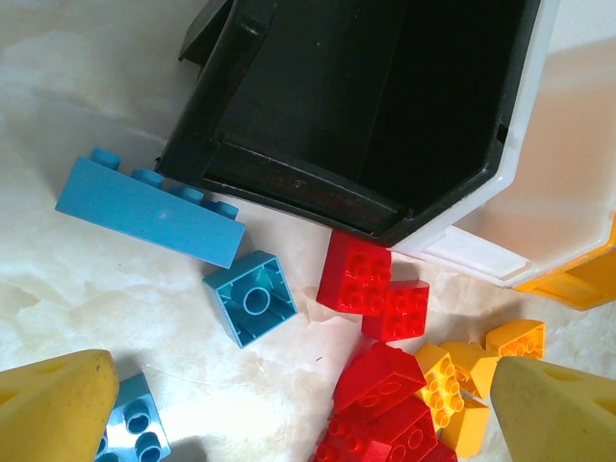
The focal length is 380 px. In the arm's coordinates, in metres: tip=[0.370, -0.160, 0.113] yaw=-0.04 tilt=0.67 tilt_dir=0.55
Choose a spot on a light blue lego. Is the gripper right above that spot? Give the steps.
Light blue lego: pixel (133, 206)
Spot straight below the gripper: (187, 289)
Gap right in the image ≈ -0.028 m
Gap up in the image ≈ 0.039 m
Image right, in the arm's axes = (cos(yaw), sin(yaw)) = (cos(-0.04), sin(-0.04)) = (0.999, -0.040)
Image up, in the arm's axes = (-sin(yaw), cos(yaw)) = (0.040, 0.999)
Move = gap right · image right + gap up · image up = -0.028 · (0.999, -0.040) + 0.039 · (0.040, 0.999) = (-0.026, 0.040) m
Goal = tip + move = (0.370, -0.160) + (-0.026, 0.040) = (0.344, -0.120) m
Length of the move = √((-0.026)² + 0.040²) = 0.048 m
Lined up (within 0.02 m)? 0.048 ≥ 0.02, so no
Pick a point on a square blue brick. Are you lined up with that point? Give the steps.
Square blue brick: pixel (133, 438)
Spot straight below the gripper: (187, 289)
Gap right in the image ≈ -0.029 m
Gap up in the image ≈ -0.054 m
Image right, in the arm's axes = (cos(yaw), sin(yaw)) = (cos(-0.04), sin(-0.04)) = (0.999, -0.040)
Image up, in the arm's axes = (-sin(yaw), cos(yaw)) = (0.040, 0.999)
Move = gap right · image right + gap up · image up = -0.029 · (0.999, -0.040) + (-0.054) · (0.040, 0.999) = (-0.031, -0.053) m
Goal = tip + move = (0.370, -0.160) + (-0.031, -0.053) = (0.339, -0.213) m
Length of the move = √((-0.031)² + (-0.053)²) = 0.061 m
Lined up (within 0.02 m)? 0.061 ≥ 0.02, so no
